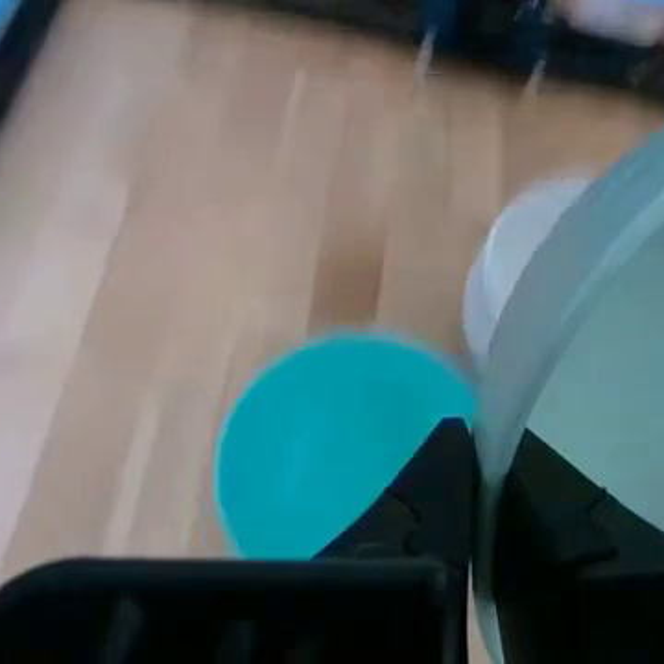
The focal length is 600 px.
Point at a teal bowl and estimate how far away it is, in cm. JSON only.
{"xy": [336, 414], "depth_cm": 35.3}
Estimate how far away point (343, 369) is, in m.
0.350
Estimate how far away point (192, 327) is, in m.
0.402
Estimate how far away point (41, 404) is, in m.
0.361
